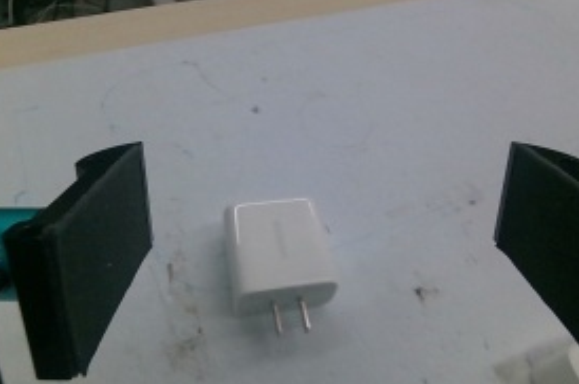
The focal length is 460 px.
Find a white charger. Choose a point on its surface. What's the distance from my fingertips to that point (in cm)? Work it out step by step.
Where the fingertips would meet: pixel (322, 194), depth ≈ 11.4 cm
White charger: pixel (277, 250), depth ≈ 21.2 cm
Ahead = object depth - fingertip depth = 21.2 - 11.4 = 9.8 cm
Right of the fingertips ≈ -1.2 cm
Down from the fingertips ≈ 3.2 cm
Total distance = √(ahead² + right² + down²) = √(9.8² + (-1.2)² + 3.2²) = 10.4 cm
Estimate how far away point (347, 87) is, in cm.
33.8
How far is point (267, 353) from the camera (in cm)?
20.8
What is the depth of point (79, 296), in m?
0.071
